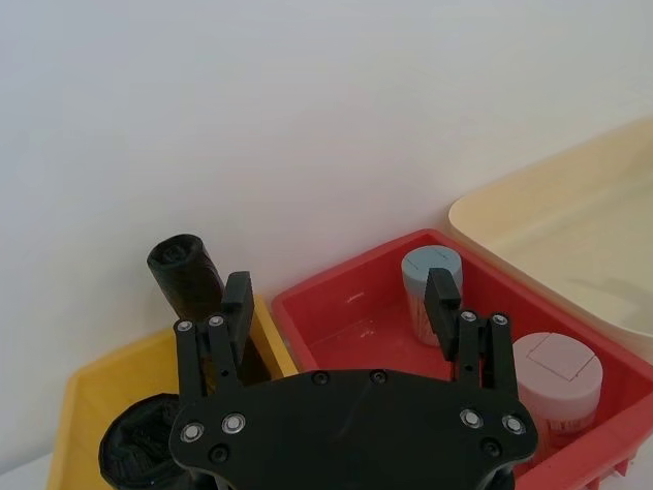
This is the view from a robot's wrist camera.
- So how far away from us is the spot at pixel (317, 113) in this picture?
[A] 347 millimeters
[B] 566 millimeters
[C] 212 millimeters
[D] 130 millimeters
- A
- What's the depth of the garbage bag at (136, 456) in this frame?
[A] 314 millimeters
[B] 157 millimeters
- B
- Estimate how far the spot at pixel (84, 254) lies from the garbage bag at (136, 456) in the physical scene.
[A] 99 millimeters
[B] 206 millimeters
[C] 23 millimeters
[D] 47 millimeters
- B
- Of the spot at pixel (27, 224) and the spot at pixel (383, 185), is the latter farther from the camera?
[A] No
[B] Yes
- B
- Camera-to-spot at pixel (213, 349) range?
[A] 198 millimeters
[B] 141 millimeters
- B
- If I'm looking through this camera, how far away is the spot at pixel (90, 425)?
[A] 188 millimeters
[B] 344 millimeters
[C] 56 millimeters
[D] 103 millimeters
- B
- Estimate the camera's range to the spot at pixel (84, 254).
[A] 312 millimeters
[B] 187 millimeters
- A
